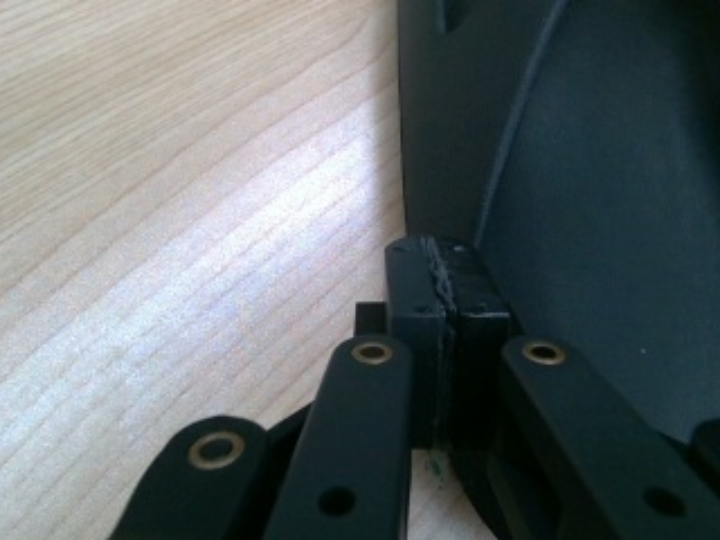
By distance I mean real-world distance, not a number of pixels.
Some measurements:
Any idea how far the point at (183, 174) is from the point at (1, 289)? 4.9 centimetres
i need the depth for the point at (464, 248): 9.8 centimetres
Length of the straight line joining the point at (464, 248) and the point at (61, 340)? 9.2 centimetres
